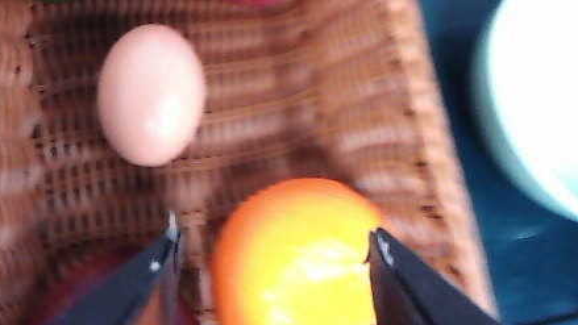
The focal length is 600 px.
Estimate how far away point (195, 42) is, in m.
0.289
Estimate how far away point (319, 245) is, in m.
0.220
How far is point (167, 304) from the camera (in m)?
0.112
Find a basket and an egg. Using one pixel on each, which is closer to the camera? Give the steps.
Basket: pixel (321, 79), depth ≈ 29.3 cm
Egg: pixel (152, 84), depth ≈ 23.8 cm
Depths: 23.8 < 29.3
Answer: egg
